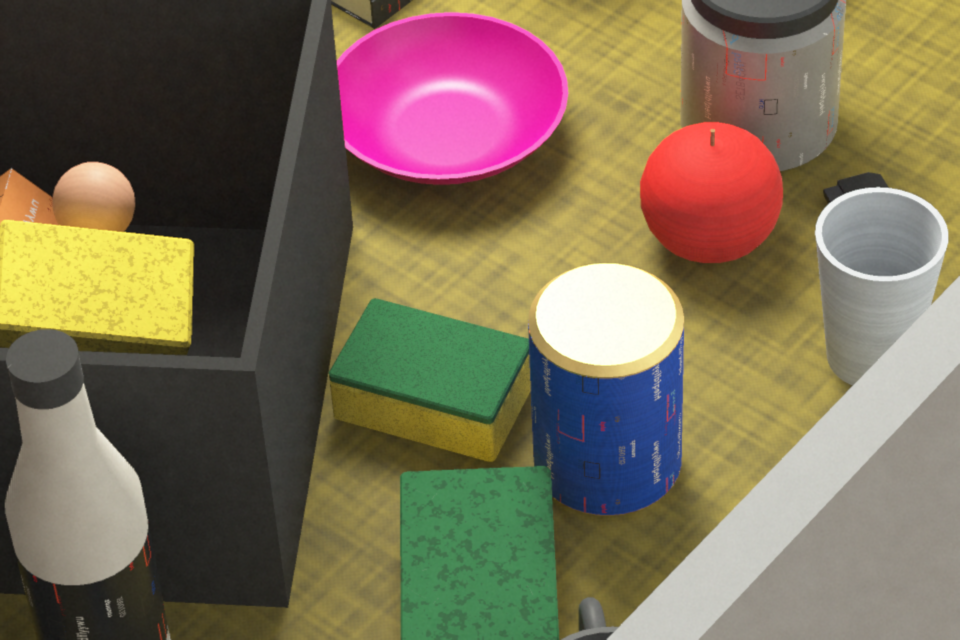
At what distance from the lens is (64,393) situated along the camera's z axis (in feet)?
4.00

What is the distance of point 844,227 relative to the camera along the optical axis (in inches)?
58.12

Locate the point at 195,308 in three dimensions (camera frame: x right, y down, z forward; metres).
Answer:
(-0.150, -0.006, 1.551)

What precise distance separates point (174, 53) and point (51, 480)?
0.32 metres

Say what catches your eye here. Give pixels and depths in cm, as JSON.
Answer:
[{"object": "sponge", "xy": [431, 379], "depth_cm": 146.6}, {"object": "cup", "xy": [875, 249], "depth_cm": 149.2}]

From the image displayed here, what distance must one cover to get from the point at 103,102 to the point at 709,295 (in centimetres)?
33.4

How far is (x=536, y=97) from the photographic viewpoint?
1.64 metres

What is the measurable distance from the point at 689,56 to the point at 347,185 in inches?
7.72

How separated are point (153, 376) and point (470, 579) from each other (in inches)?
7.43

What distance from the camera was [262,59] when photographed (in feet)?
4.92

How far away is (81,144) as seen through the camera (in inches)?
61.20

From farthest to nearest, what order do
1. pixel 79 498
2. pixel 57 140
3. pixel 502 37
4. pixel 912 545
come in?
pixel 502 37 → pixel 57 140 → pixel 79 498 → pixel 912 545

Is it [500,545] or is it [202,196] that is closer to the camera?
[500,545]

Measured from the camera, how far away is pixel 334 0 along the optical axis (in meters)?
1.72

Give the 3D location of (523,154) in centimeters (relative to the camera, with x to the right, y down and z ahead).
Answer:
(2.3, -8.9, 158.1)

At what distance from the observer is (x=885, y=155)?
1614 millimetres

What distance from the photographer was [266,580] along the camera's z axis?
4.597 ft

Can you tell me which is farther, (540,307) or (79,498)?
(540,307)
